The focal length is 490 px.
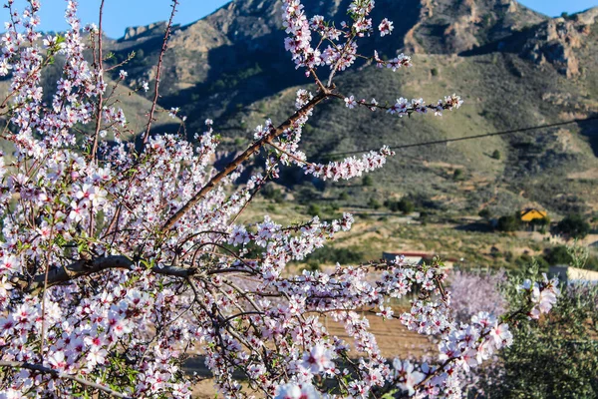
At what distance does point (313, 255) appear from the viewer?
36938 millimetres

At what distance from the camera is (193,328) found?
4.59 meters

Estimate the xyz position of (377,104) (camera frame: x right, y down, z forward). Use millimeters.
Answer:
(544, -662, 3439)

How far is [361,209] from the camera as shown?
180 ft

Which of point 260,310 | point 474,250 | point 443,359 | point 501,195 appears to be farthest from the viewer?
point 501,195

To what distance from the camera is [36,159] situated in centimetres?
343

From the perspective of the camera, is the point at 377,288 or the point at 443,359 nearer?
the point at 443,359

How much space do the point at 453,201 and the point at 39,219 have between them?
57.2 metres

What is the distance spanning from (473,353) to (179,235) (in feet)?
12.3

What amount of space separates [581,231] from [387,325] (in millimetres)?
34341

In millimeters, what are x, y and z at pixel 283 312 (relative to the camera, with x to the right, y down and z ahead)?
(-103, 751, 3283)

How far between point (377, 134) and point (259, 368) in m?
68.9

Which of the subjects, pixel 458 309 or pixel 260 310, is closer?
pixel 260 310

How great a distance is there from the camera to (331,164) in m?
3.64

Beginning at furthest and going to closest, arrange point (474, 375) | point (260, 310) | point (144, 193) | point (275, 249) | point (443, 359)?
1. point (474, 375)
2. point (144, 193)
3. point (275, 249)
4. point (260, 310)
5. point (443, 359)

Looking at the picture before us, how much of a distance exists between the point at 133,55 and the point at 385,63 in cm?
306

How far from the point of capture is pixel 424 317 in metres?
3.95

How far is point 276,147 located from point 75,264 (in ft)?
5.83

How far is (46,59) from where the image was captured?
12.6ft

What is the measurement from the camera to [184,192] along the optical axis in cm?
688

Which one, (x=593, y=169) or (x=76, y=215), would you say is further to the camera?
(x=593, y=169)

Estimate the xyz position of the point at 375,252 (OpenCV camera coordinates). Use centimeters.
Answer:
(597, 418, 3872)

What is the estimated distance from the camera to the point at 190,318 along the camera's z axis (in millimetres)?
11109
